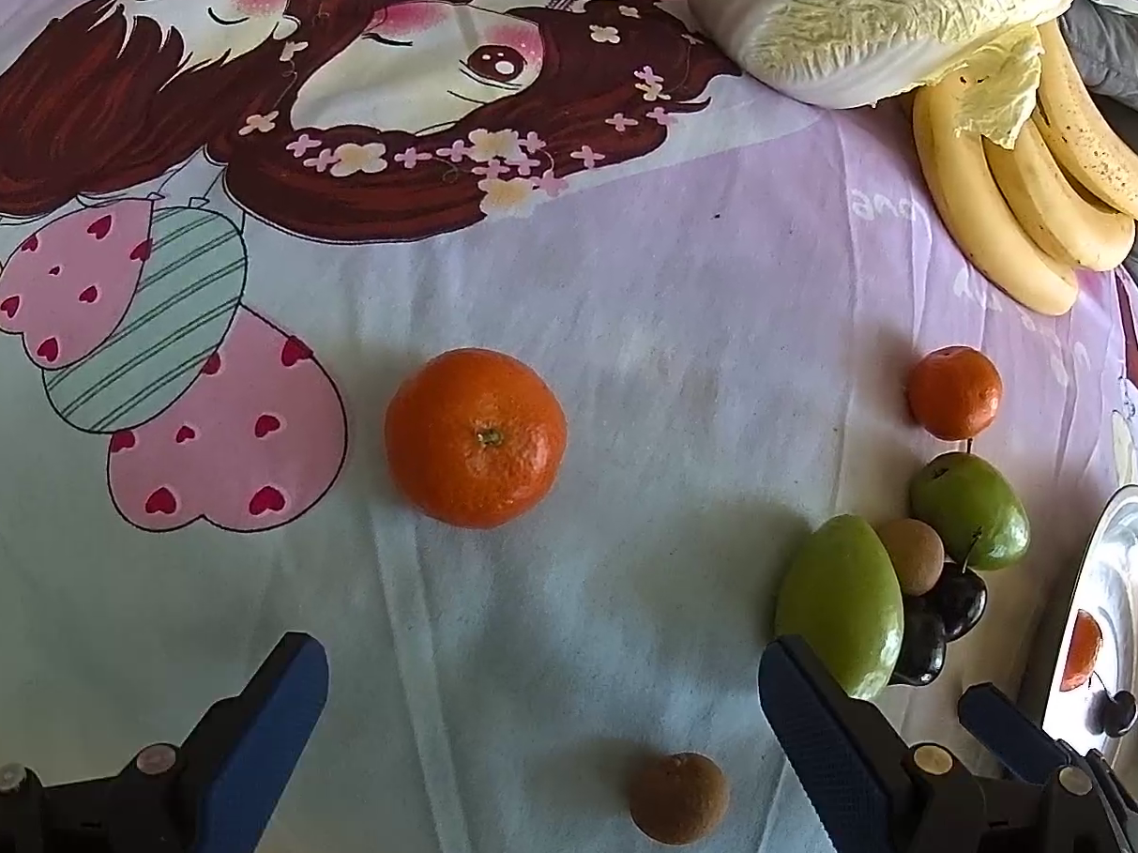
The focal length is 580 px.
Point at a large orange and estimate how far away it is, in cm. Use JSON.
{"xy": [477, 433], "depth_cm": 11.3}
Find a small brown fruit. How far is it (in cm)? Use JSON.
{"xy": [680, 797], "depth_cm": 12.1}
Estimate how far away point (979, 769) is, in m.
0.16
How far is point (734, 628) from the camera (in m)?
0.15
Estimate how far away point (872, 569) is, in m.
0.13
